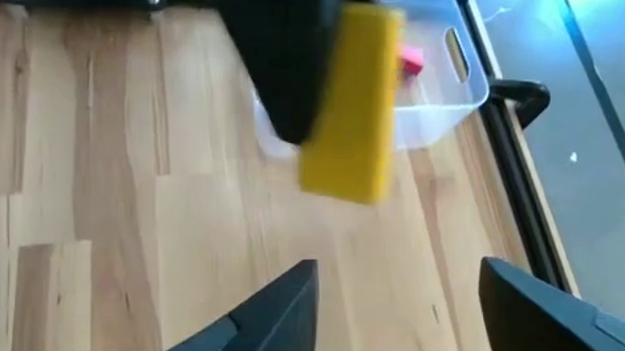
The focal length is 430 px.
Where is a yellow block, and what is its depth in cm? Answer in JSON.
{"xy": [347, 150], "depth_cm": 13.2}
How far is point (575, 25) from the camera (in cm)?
202.6
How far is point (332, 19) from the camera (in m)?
0.11
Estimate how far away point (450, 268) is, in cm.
38.4
